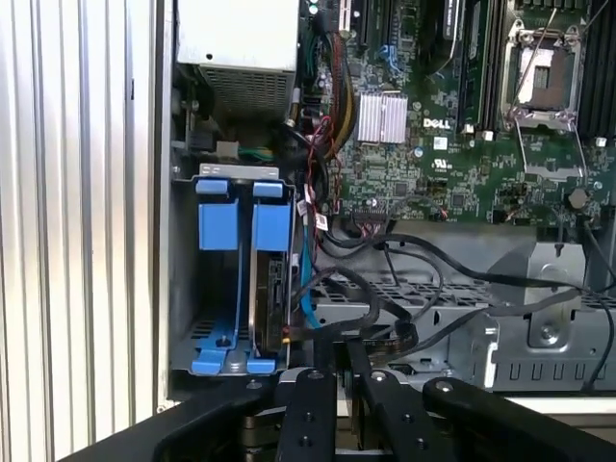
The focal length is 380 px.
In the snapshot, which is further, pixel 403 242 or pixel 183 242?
pixel 403 242

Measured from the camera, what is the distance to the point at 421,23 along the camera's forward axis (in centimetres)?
33.8

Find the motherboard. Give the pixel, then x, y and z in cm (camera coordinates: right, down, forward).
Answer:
[462,144], at (14.8, -8.7, 36.3)

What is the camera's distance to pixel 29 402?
1.166 feet

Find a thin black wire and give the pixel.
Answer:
(441, 334)

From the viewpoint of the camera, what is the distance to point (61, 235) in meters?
0.347

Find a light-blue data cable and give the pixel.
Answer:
[306, 265]

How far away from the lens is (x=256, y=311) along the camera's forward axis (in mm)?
225

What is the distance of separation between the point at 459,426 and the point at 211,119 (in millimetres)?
218

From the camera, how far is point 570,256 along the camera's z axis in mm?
298

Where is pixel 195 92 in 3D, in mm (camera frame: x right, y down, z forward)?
(-67, -86, 227)

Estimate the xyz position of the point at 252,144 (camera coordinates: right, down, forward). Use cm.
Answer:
(-4.9, -8.2, 34.1)

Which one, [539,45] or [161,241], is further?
[539,45]

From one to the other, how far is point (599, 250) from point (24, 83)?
0.567m

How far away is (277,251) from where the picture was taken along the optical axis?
0.731 feet

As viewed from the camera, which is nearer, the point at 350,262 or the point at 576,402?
the point at 576,402

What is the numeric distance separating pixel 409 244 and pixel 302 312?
162 millimetres

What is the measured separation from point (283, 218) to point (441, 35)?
0.641 ft

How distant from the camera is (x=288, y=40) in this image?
20.0cm

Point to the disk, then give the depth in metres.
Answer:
[271,290], 0.224 metres

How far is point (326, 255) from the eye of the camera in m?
0.371
